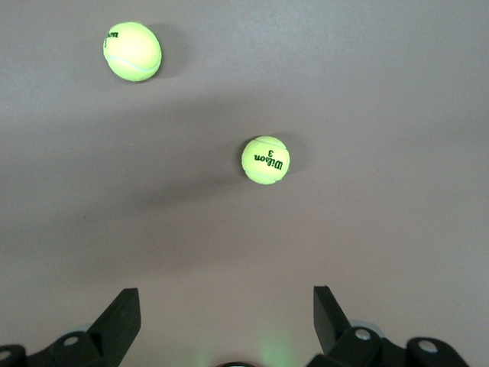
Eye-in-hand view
Moving straight along its axis, the tool tip reaches the level of the ball @ [131, 46] after 20.3 cm.
Measured sideways from the fingers, the position of the ball @ [131, 46] is 12.1 cm left.
